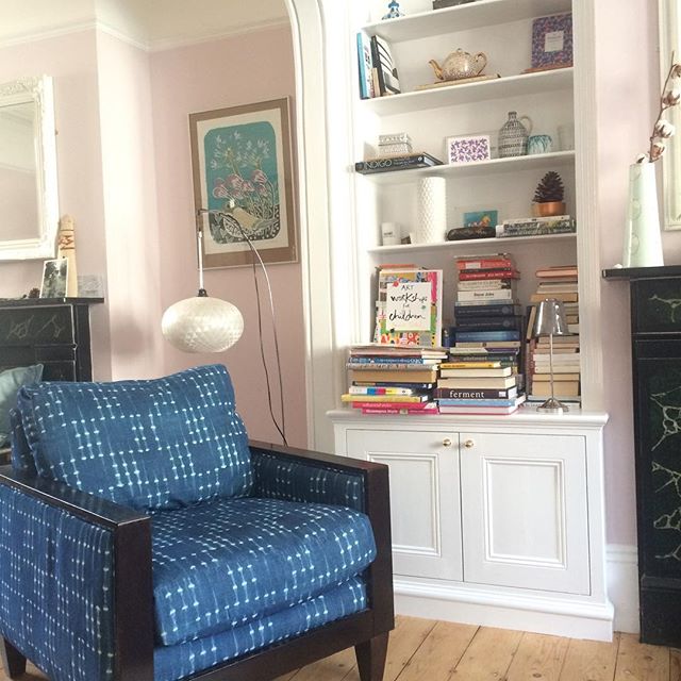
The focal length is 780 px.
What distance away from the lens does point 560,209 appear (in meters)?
2.72

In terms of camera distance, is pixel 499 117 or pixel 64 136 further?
pixel 64 136

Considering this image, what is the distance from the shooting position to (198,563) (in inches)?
68.2

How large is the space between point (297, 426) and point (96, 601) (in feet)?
6.20

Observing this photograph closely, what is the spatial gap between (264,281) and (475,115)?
1184 millimetres

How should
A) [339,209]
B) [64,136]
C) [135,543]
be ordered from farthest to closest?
[64,136], [339,209], [135,543]

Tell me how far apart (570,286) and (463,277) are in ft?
1.25

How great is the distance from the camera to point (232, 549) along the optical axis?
180cm

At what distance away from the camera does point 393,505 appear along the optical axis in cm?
268

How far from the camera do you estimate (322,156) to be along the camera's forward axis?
9.12 feet

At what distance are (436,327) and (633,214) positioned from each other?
31.4 inches

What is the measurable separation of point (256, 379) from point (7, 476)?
63.0 inches

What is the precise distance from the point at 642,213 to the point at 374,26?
121cm

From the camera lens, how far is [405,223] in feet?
10.1

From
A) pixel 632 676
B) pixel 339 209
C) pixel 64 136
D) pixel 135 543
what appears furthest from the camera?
pixel 64 136

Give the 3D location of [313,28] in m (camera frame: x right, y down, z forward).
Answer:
(-0.10, -1.10, 2.75)

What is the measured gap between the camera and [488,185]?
2.95 meters

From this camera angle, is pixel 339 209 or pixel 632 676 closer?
pixel 632 676

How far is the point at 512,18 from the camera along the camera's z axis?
2832 mm

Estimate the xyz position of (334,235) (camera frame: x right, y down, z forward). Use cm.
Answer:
(-2, -37, 278)

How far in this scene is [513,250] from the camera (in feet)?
9.53

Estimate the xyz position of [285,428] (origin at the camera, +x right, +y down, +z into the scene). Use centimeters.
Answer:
(-25, 39, 351)
